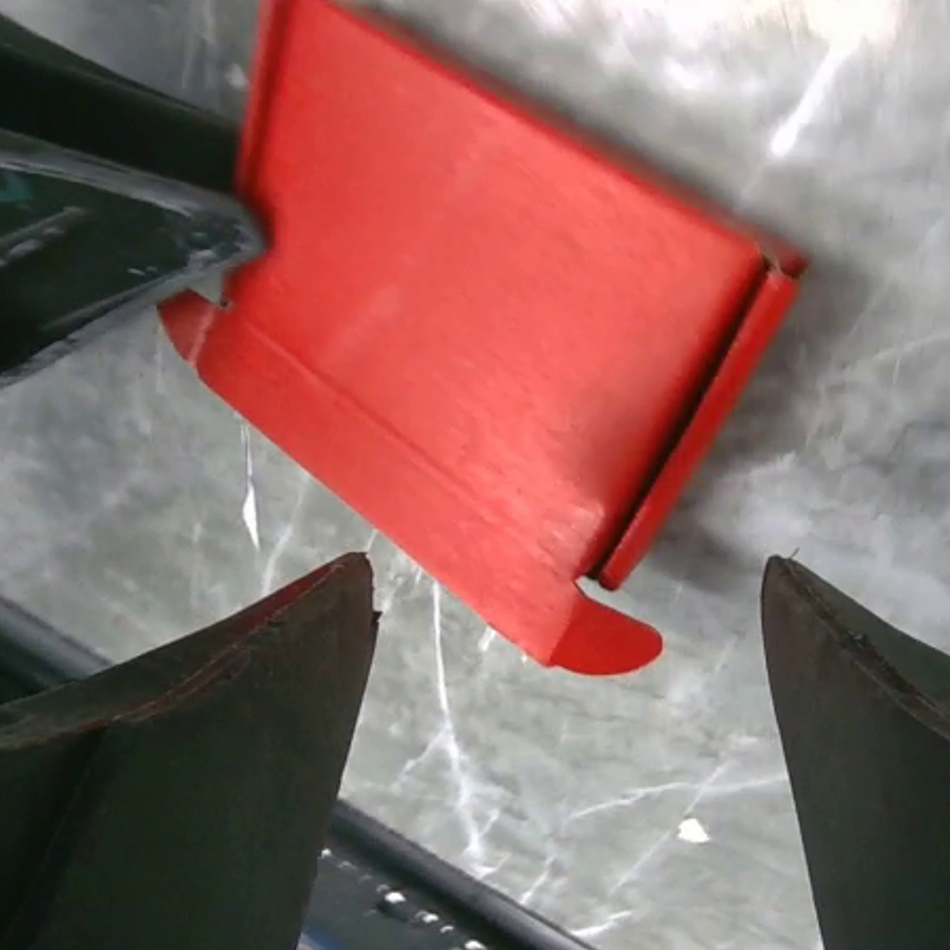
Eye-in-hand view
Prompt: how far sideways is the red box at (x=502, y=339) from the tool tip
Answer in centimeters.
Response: Left by 1.5 cm.

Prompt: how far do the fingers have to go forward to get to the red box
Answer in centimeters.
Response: 5.1 cm.

